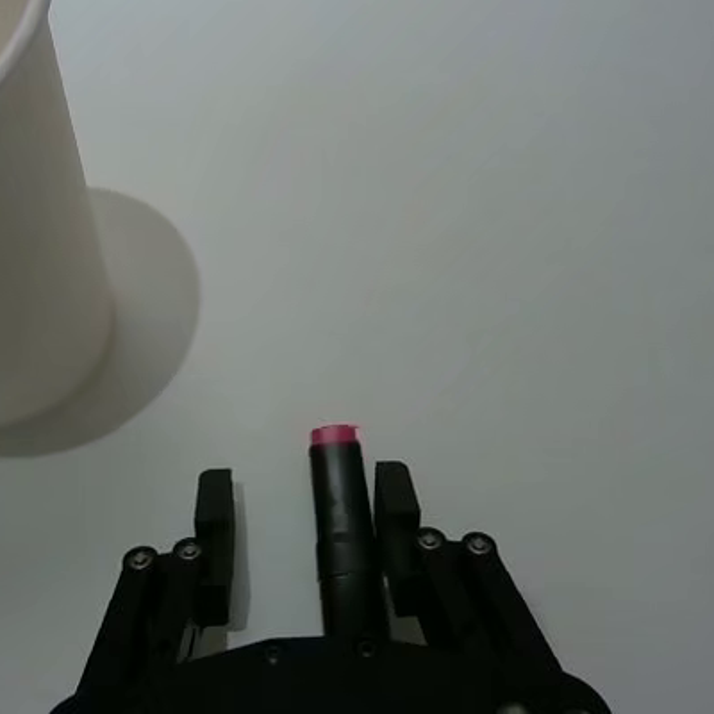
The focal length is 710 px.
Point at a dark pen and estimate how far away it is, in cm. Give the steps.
Position in the image: (341, 525)
Opposite edges: (316, 538), (371, 530)
Span in the image = √((371 − 316)² + (538 − 530)²) = 56 px
Real span ≈ 1.3 cm
Depth = focal length × real span ÷ span in the image = 710 × 1.3 ÷ 56 = 16.5 cm
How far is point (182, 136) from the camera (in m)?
0.257
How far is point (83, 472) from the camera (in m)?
0.200
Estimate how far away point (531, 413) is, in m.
0.206
